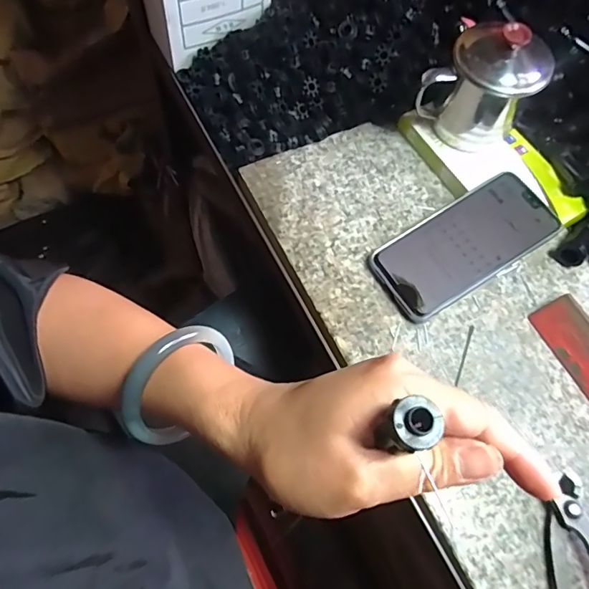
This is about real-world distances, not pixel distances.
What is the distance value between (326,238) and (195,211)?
498 millimetres

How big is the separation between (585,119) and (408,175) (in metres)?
0.180

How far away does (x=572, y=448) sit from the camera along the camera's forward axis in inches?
14.43

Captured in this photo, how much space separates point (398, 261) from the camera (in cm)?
41.0

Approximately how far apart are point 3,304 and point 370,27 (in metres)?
0.416

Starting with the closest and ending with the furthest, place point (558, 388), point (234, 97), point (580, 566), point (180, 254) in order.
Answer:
point (580, 566) → point (558, 388) → point (234, 97) → point (180, 254)

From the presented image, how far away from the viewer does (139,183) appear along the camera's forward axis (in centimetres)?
126.2

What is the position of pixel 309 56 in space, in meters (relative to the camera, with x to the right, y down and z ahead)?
(0.015, -0.237, 0.466)

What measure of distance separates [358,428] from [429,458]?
0.031m

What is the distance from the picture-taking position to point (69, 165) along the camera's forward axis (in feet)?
4.140

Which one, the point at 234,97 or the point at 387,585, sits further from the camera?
the point at 387,585

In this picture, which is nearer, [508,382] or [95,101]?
[508,382]

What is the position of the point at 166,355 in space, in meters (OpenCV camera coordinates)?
(-0.067, 0.032, 0.245)

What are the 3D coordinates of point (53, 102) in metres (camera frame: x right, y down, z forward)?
(-0.512, -0.408, 0.996)

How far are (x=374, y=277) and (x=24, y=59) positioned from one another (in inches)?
32.97

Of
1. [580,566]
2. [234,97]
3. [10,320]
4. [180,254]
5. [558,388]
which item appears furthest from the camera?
[180,254]

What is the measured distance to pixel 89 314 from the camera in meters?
0.271

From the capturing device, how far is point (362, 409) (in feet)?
0.592

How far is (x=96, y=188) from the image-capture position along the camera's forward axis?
1.275 m

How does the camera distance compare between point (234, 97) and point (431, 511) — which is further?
point (234, 97)

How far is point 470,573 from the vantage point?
0.326 meters

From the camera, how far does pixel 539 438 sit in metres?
0.368

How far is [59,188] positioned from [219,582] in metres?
1.192
